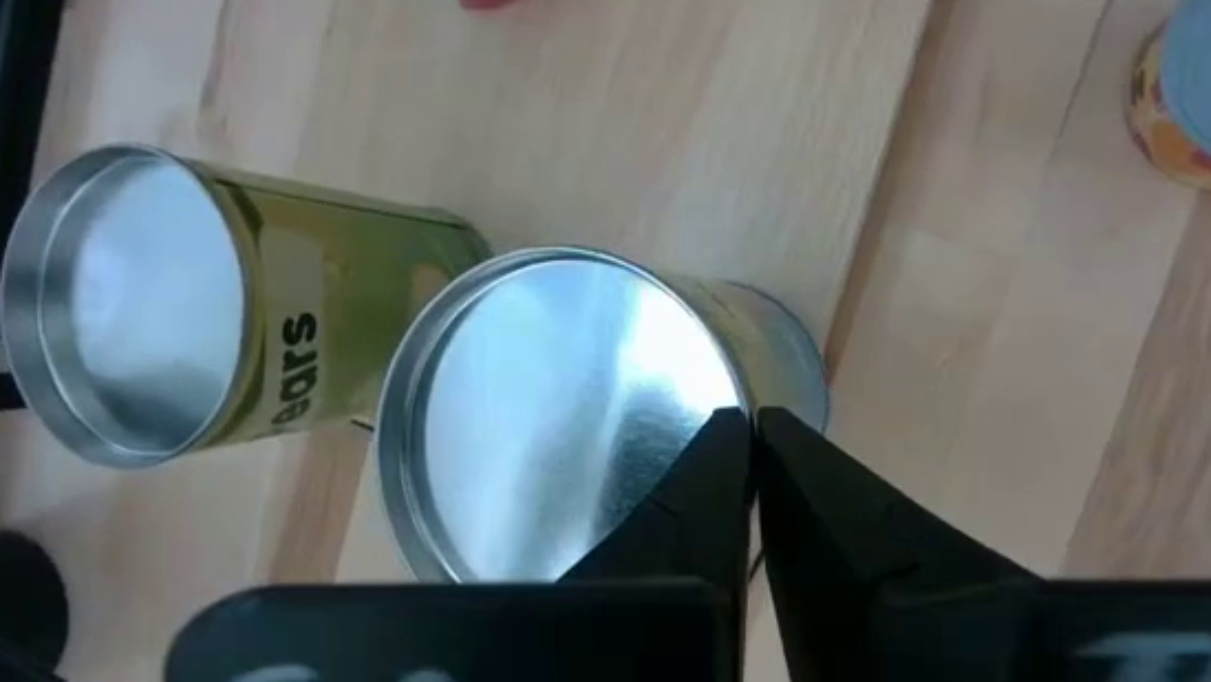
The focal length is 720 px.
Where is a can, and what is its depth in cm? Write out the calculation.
Location: (219, 288)
Endpoints: (204, 446), (263, 176)
Size in the image = sqrt((263 - 204)^2 + (446 - 176)^2) = 276 px
True size: about 6.1 cm
Depth = focal length * true size / size in the image = 720 * 6.1 / 276 = 15.9 cm
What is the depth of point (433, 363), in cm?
12.9
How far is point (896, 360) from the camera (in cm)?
24.5
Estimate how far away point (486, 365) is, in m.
0.13
